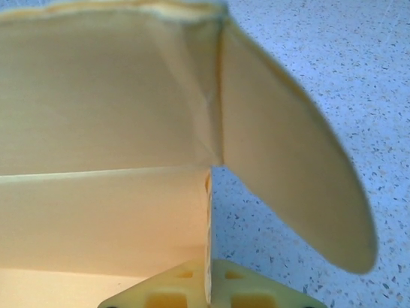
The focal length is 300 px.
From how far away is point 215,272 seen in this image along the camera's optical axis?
78 millimetres

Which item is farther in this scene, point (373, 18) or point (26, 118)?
point (373, 18)

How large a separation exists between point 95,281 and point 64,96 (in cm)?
11.8

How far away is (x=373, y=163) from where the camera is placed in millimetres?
224

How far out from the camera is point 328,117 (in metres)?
0.255

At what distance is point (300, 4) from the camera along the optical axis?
1.245ft

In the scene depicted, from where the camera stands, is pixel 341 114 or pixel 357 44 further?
pixel 357 44

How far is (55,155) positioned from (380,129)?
0.249 metres

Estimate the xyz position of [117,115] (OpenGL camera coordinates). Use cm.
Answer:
(-2.2, 1.0, -7.5)

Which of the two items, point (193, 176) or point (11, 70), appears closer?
point (11, 70)

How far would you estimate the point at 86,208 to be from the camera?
0.107 metres

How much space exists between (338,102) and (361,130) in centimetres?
3.6

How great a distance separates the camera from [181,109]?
2.80 inches

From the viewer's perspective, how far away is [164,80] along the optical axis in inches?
2.58

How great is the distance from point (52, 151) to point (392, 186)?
0.725ft

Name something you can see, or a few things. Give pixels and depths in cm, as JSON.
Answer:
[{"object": "tall wall", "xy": [77, 134], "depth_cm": 8.1}]

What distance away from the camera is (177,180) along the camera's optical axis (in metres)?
0.091

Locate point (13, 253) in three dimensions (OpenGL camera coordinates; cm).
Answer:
(-9.5, -4.9, -14.3)
